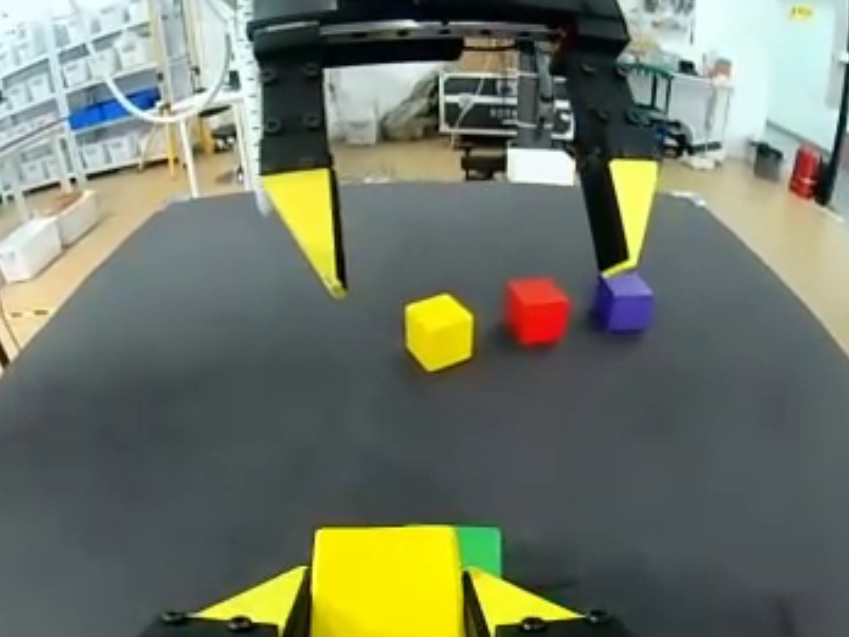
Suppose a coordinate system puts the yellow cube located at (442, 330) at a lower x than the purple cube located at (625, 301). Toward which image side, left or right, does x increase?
Right.

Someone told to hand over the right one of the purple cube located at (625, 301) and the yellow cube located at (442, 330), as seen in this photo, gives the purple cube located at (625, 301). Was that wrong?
No.

